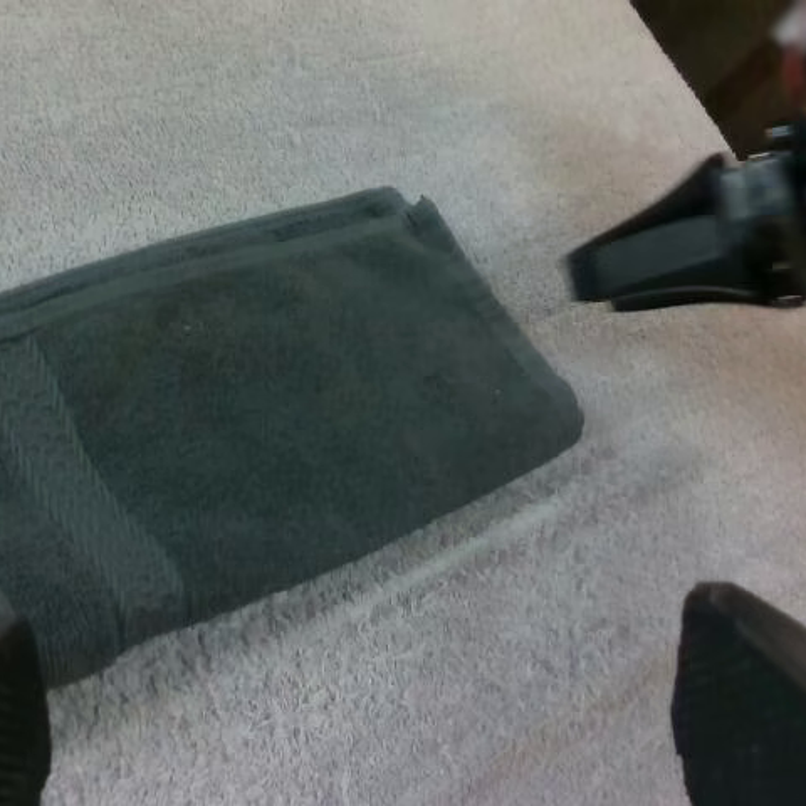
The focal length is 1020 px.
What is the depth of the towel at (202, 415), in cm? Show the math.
Actual size ≈ 14.8 cm
Edges: (131, 252), (279, 592)
Size in pixels = √((279 − 131)² + (592 − 252)²) = 371 px
Distance from the camera = focal length × actual size / size in pixels = 1020 × 14.8 / 371 = 40.7 cm
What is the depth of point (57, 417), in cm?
36.1
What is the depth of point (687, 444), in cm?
51.3
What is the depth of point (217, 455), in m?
0.381
